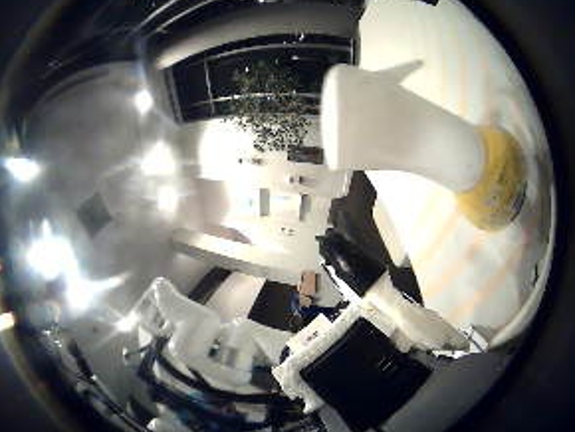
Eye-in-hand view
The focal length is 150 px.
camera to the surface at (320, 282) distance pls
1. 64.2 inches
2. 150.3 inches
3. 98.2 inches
3.
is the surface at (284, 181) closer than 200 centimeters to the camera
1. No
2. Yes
1.
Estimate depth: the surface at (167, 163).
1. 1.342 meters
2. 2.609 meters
2.
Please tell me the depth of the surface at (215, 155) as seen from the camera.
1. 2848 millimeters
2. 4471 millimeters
1.
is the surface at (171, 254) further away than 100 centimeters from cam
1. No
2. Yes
2.
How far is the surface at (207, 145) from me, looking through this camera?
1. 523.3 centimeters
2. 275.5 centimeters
2.
